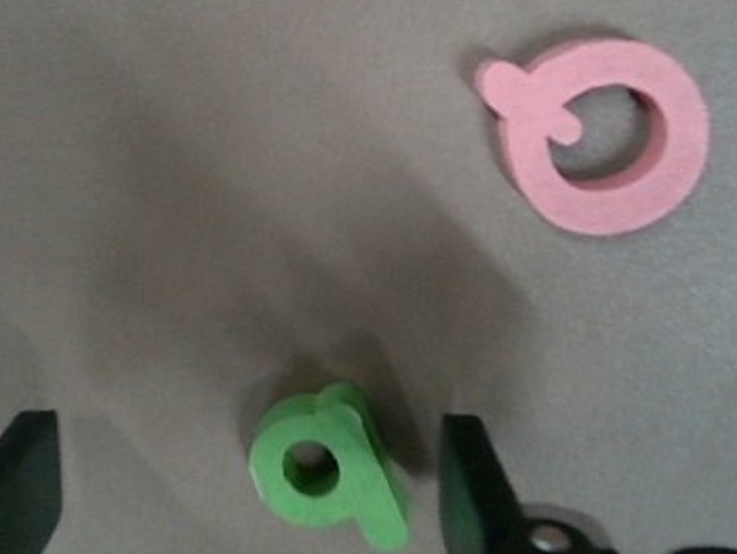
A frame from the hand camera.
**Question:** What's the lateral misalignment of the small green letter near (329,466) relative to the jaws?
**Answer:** 1.6 centimetres to the right.

